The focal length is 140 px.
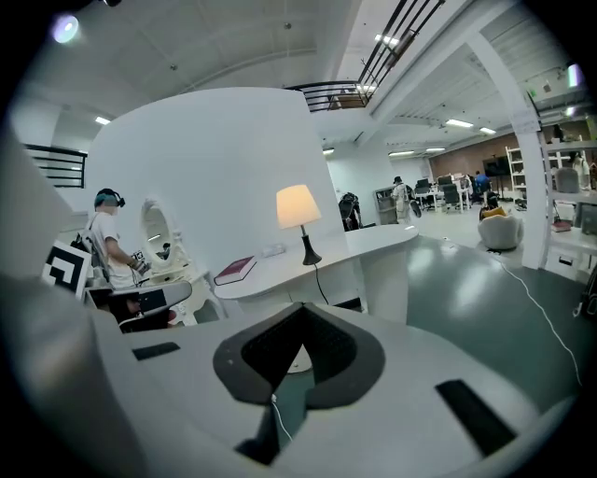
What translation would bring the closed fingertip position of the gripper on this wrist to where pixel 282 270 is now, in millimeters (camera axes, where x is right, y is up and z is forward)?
(-86, -121, 588)

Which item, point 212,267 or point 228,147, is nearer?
point 228,147

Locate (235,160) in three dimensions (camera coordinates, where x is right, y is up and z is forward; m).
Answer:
(-0.517, 0.604, 0.983)

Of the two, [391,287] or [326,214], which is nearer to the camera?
[391,287]

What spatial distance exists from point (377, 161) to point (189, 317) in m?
4.949

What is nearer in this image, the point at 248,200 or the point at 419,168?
the point at 248,200

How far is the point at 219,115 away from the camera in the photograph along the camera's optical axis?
89.6cm

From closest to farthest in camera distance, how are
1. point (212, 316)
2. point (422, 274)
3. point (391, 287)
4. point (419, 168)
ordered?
point (391, 287)
point (212, 316)
point (422, 274)
point (419, 168)

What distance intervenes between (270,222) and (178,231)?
907 millimetres

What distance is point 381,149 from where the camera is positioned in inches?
137.01

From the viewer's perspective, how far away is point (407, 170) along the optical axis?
13.199 feet

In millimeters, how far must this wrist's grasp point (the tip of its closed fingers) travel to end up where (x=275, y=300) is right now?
582

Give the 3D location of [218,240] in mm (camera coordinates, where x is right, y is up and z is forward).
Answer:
(-692, -38, 1093)

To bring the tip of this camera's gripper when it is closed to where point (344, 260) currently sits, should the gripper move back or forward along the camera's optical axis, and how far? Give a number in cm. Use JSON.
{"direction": "forward", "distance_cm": 49.5}

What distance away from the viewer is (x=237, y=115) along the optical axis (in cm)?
91.0

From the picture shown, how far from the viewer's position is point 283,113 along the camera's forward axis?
3.059 feet

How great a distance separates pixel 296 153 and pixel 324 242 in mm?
710

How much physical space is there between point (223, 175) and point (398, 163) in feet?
17.770

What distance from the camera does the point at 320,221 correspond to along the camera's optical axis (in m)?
1.088

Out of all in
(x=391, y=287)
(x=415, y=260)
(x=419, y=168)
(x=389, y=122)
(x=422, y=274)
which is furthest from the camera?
(x=419, y=168)

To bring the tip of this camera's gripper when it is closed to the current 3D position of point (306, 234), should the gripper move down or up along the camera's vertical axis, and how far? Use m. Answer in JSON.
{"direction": "up", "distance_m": 0.058}

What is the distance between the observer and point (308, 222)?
0.571m

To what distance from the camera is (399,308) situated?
2.366 feet

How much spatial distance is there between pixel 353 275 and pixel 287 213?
907mm

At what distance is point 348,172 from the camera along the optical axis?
3.600m

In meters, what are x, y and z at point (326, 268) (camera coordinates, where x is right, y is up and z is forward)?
(0.115, -0.142, 0.598)

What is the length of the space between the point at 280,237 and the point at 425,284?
62.26 inches
